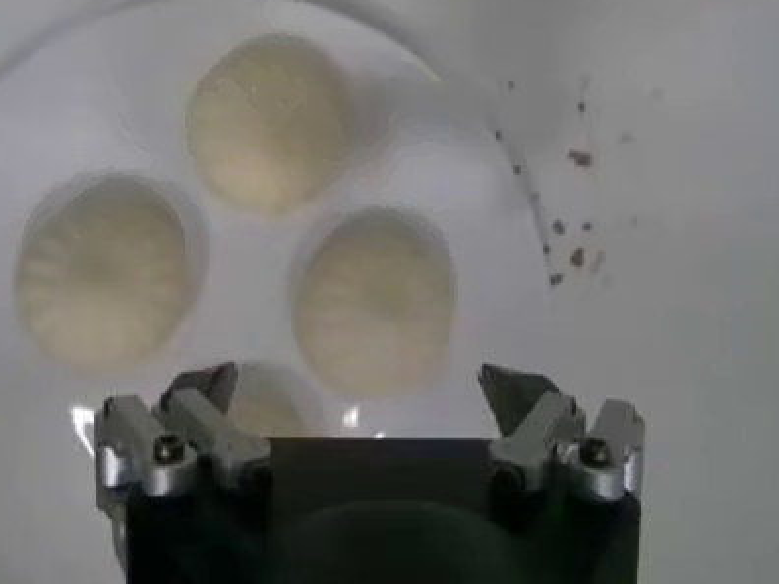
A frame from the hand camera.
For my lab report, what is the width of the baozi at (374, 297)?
8.4 cm.

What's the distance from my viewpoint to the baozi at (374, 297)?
32.9 cm.

